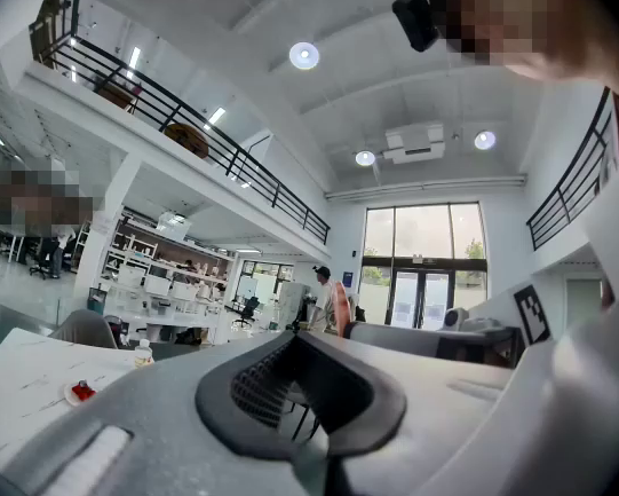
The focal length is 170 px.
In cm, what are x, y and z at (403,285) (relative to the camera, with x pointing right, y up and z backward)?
(266.9, -106.4, -457.6)

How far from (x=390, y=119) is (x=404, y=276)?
169.61 inches

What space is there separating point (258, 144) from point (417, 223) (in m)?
5.220

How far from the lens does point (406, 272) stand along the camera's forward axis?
15.268 ft

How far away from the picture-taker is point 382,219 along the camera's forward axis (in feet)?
17.964

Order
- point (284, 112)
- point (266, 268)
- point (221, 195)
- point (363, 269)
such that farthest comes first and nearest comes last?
point (266, 268) > point (363, 269) > point (284, 112) > point (221, 195)

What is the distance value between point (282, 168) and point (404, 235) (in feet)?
13.336

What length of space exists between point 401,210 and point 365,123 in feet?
9.448

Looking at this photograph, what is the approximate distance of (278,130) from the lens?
385.0 centimetres

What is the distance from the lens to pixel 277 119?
147.43 inches

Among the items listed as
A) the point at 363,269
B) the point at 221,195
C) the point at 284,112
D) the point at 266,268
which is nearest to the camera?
the point at 221,195

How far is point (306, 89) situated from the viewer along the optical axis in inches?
136.22

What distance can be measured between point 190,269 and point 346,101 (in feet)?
16.739

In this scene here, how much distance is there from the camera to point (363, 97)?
134.52 inches

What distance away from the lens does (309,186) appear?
525.8 centimetres

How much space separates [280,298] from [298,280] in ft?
2.883

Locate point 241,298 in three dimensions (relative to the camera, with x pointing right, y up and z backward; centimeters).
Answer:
(-292.8, -221.3, -704.5)

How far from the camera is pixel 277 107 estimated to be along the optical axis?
3.643 metres

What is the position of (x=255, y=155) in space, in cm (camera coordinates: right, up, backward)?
(-135.6, 239.9, -401.0)

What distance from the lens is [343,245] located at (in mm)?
5546

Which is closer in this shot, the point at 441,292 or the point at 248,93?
the point at 248,93

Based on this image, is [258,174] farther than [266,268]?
No

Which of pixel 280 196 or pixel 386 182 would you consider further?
pixel 386 182
